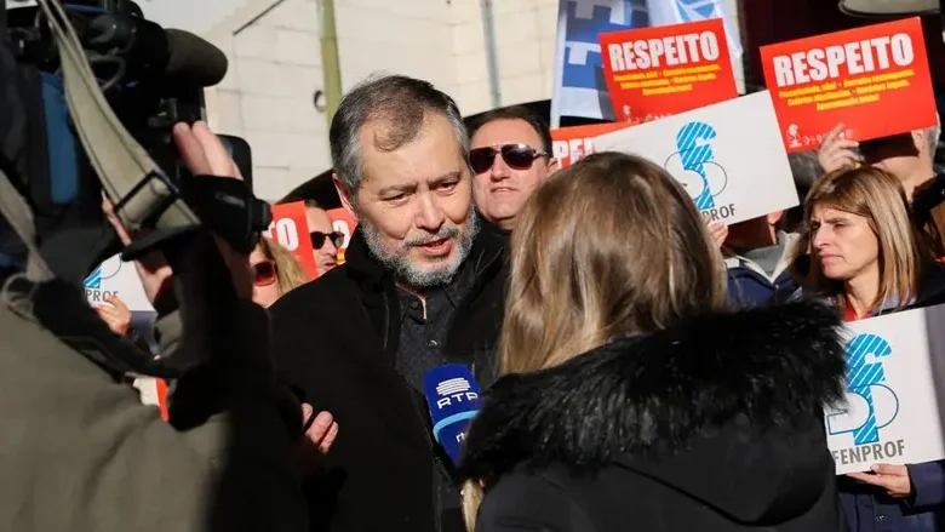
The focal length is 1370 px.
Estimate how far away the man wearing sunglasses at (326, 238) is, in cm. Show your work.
Opposite edges: (311, 200), (325, 273)
Real size ≈ 33.7 cm
Size in pixels = √((325 − 311)² + (273 − 200)²) = 74 px
Distance = focal length × real size ÷ size in pixels = 1370 × 33.7 ÷ 74 = 623.9 cm
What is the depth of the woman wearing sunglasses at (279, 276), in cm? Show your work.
Opposite edges: (260, 237), (294, 288)
Real size ≈ 21.3 cm
Size in pixels = √((294 − 260)² + (288 − 237)²) = 61 px
Distance = focal length × real size ÷ size in pixels = 1370 × 21.3 ÷ 61 = 478.4 cm
